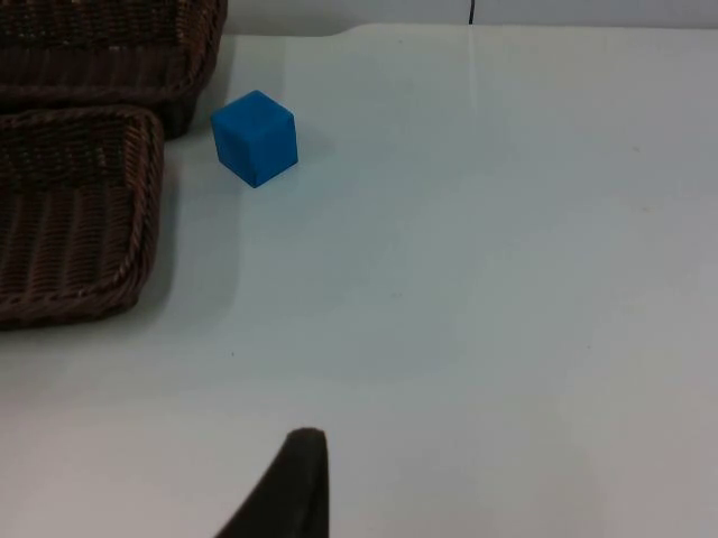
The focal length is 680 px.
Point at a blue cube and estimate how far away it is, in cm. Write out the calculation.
Position in the image: (255, 131)
Edge pixels: (236, 101), (277, 175)
Apparent span = √((277 - 236)² + (175 - 101)²) = 85 px
Physical span ≈ 6.7 cm
Depth = focal length × physical span / apparent span = 680 × 6.7 / 85 = 53.6 cm
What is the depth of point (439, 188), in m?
0.567
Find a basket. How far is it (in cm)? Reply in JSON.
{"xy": [81, 168], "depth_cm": 54.6}
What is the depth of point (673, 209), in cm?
54.8
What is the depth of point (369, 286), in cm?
50.0
